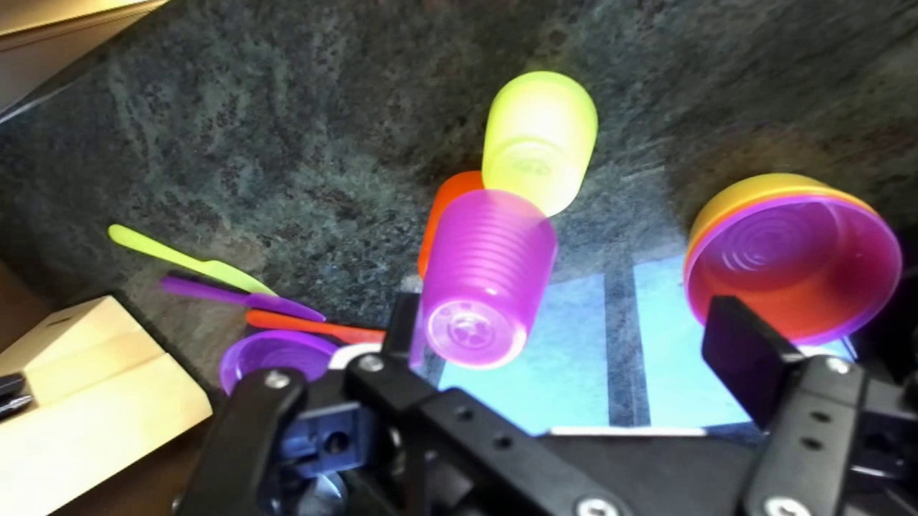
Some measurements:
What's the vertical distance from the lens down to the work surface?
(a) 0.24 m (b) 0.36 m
b
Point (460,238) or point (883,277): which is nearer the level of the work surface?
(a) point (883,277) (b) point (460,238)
a
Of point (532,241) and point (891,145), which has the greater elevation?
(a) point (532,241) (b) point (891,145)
a
